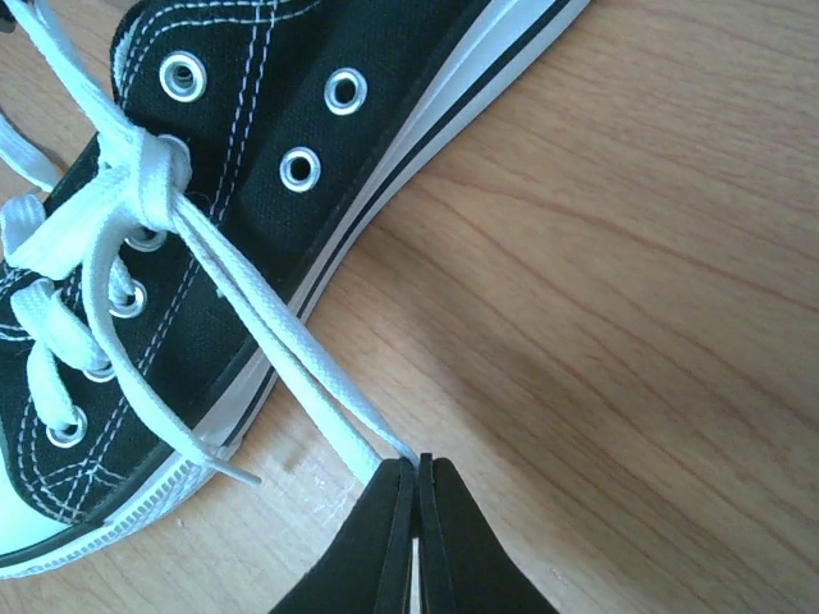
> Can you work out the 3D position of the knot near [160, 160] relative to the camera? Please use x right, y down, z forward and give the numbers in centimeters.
(-4.8, -2.8, 9.6)
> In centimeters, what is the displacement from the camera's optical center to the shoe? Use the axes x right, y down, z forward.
(-2.9, -3.5, 9.9)
